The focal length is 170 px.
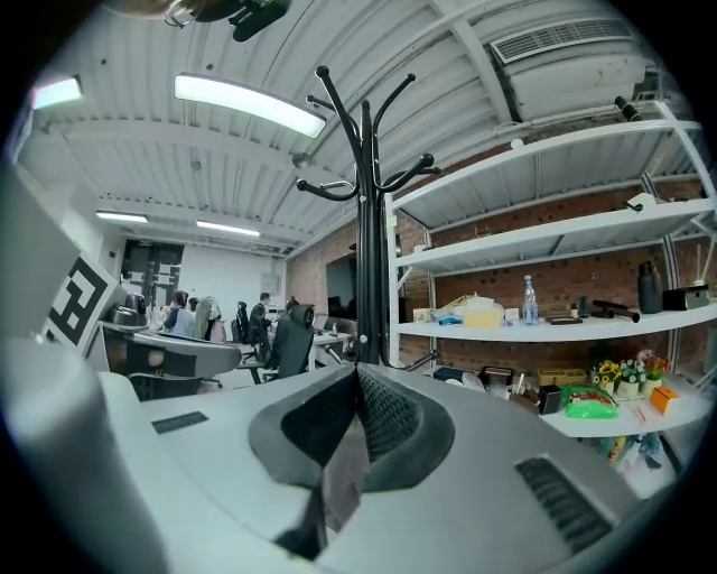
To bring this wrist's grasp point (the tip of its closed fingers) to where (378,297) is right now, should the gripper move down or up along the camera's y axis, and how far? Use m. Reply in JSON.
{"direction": "up", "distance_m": 0.031}

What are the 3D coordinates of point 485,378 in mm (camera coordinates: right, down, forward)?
(822, 610, 866)

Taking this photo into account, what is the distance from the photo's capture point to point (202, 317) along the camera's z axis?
1.515 meters

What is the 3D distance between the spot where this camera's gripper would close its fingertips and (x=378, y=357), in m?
0.184

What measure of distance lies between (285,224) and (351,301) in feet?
8.834

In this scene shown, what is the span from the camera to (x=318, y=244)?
341.1 centimetres

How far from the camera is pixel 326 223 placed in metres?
3.465

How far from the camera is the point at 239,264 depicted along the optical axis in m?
4.113

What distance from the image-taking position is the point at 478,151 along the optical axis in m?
1.154

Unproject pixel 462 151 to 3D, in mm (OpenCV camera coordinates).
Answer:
(972, -1253, 1206)

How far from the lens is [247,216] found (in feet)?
9.611

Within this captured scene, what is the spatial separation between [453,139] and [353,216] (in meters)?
1.683

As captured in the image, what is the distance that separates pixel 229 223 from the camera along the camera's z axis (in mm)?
2758

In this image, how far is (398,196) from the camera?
1.917 metres

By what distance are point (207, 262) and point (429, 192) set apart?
16.943 ft

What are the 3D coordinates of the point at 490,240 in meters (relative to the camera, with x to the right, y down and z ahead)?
(0.598, -0.202, 0.647)

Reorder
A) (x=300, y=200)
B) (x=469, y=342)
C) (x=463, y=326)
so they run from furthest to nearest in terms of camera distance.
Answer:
(x=300, y=200), (x=469, y=342), (x=463, y=326)

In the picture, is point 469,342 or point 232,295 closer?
point 469,342

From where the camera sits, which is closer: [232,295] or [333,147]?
[333,147]

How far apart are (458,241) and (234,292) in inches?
198.99

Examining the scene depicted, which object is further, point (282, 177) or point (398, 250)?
point (282, 177)

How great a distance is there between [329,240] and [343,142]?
5.686 ft

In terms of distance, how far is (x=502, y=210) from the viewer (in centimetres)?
101.7

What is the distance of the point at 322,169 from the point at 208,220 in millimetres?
2492

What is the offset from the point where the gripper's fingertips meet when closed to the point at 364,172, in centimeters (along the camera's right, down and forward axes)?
(1.8, -27.6, 19.3)

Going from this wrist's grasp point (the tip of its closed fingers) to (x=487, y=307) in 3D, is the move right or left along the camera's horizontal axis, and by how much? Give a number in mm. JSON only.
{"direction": "right", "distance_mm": 623}

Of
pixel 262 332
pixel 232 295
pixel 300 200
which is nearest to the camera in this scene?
pixel 262 332
